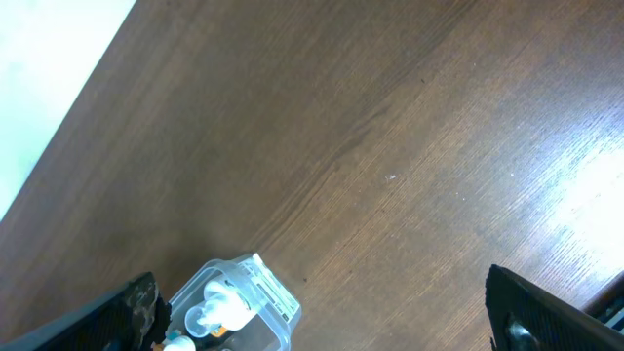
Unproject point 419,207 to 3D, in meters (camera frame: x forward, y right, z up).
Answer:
(0.388, 0.136, -0.040)

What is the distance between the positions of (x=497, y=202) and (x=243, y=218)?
325 mm

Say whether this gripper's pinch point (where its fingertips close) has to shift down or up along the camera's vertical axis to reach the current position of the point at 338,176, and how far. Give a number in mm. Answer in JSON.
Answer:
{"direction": "up", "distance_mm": 31}

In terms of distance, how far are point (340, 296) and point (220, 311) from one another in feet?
0.517

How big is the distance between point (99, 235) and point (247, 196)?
0.897ft

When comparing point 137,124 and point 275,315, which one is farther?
point 137,124

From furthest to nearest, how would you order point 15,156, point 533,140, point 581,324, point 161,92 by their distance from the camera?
point 15,156 > point 161,92 > point 533,140 > point 581,324

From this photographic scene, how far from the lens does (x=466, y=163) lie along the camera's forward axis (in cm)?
37.5

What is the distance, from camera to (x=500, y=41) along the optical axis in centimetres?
36.5

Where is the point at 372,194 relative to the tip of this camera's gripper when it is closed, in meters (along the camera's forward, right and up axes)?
(0.307, 0.081, 0.009)

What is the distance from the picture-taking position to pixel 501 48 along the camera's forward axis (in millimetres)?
365

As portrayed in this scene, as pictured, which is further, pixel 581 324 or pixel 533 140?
pixel 533 140

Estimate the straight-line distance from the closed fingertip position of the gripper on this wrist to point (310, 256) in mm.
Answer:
336

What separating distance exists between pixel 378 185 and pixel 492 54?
0.203 meters

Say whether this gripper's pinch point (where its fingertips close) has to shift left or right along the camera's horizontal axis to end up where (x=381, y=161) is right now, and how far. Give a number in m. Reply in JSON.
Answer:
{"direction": "right", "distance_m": 0.092}

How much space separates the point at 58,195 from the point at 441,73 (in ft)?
2.073

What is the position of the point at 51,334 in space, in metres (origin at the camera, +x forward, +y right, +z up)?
(0.062, -0.051, -0.032)

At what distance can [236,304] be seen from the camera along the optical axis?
0.345 m

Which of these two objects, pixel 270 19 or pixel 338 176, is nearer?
pixel 338 176

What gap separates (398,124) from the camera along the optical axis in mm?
395

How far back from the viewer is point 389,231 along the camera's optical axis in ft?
1.302

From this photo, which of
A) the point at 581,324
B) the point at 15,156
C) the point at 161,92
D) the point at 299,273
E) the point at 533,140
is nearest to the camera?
the point at 581,324

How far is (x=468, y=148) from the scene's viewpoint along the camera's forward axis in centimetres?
37.4

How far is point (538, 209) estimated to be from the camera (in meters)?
0.355

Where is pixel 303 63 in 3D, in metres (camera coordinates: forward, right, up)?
(0.427, -0.007, 0.149)

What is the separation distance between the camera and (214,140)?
0.461 meters

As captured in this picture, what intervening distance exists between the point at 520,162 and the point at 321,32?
0.293 m
